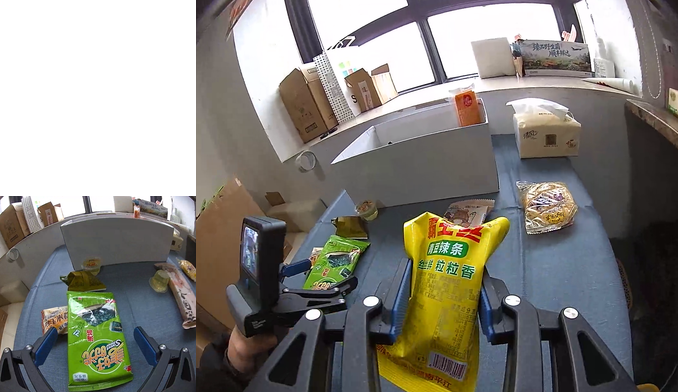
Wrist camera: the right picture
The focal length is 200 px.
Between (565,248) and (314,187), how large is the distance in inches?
38.43

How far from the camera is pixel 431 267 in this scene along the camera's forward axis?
9.5 cm

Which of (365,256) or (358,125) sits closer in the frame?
(365,256)

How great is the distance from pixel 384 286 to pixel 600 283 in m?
0.23

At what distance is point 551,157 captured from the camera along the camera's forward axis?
36.1 centimetres

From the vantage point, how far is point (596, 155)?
44.1 centimetres

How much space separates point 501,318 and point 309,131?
112.3 cm

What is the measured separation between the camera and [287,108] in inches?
30.21

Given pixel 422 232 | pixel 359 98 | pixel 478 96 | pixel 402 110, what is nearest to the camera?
pixel 422 232

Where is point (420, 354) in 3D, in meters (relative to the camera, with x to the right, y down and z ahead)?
(-0.008, 0.073, 0.070)

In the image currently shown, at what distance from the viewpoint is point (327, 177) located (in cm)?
76.2

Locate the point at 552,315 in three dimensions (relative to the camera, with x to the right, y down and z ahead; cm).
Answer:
(4.9, 4.9, 6.1)

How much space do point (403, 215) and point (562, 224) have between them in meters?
0.26

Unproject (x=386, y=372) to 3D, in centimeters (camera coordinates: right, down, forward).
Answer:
(-2.7, 9.0, 6.9)

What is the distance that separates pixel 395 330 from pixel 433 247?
0.161 feet

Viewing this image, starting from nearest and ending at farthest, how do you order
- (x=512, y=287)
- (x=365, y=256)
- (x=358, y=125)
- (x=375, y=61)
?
1. (x=512, y=287)
2. (x=365, y=256)
3. (x=358, y=125)
4. (x=375, y=61)

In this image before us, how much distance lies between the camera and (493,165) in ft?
0.97

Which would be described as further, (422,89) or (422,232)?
(422,89)

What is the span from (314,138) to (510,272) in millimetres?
1067

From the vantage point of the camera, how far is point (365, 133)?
45.9 centimetres

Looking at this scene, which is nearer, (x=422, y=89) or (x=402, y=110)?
(x=402, y=110)

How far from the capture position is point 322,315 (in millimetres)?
59

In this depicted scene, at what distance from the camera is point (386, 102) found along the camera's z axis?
867 millimetres
